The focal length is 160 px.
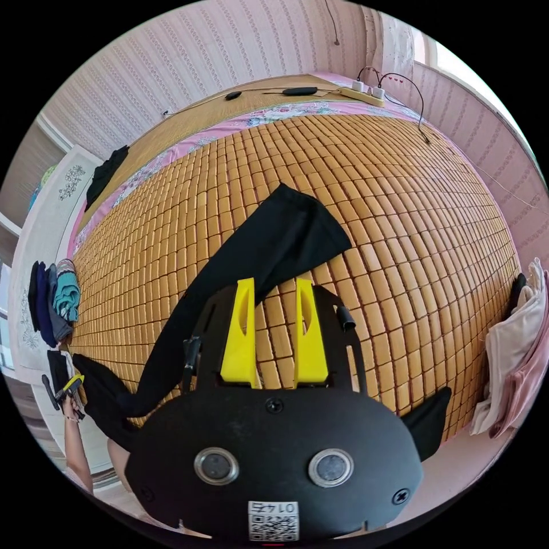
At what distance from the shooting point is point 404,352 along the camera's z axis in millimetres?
151

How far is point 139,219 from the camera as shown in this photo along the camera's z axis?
31.2 centimetres

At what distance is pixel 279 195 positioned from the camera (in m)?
0.24

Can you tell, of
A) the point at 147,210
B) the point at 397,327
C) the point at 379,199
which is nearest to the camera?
the point at 397,327

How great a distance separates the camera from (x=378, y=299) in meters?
0.17

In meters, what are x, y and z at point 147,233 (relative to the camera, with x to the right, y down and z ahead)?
(-0.288, -0.107, 0.288)

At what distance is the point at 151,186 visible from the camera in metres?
0.34

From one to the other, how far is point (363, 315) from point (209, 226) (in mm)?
265

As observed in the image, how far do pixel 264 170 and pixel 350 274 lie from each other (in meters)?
0.24

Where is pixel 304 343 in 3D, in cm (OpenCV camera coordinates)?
(1.4, 2.9, 7.1)

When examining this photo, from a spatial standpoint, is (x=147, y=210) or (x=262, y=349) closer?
(x=262, y=349)

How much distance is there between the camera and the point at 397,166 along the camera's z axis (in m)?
0.21

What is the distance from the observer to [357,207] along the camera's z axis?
0.683 feet

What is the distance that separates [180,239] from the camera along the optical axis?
25.6cm

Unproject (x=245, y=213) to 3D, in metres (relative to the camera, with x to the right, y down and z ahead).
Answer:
(-0.047, -0.108, 0.242)

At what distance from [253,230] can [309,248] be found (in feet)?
0.29

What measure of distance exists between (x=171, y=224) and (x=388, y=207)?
391mm

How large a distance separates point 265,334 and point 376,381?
0.496ft

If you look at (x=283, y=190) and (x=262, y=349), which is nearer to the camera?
(x=262, y=349)

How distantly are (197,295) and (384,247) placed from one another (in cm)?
27.4

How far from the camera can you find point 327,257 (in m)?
0.20

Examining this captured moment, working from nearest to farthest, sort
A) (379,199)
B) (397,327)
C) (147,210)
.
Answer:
1. (397,327)
2. (379,199)
3. (147,210)
